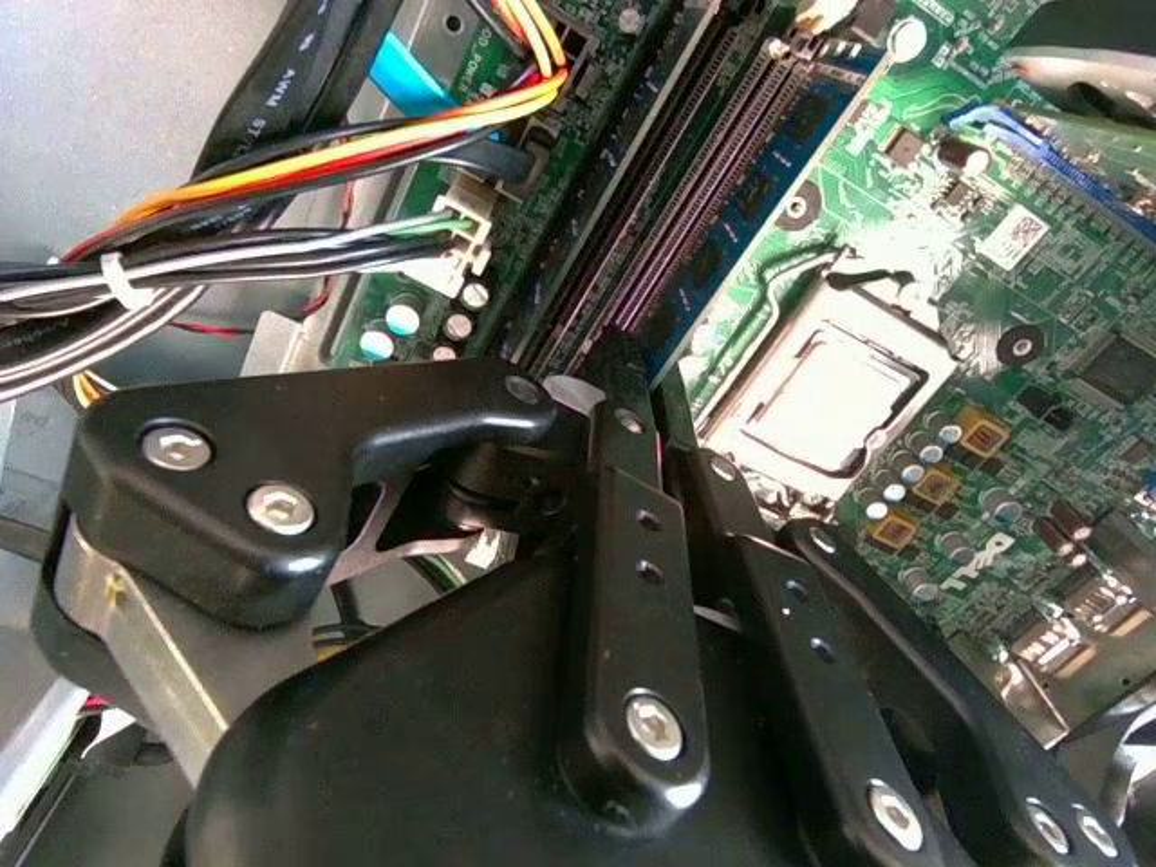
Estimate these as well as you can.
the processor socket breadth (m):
0.055
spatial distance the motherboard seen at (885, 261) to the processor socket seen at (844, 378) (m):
0.030
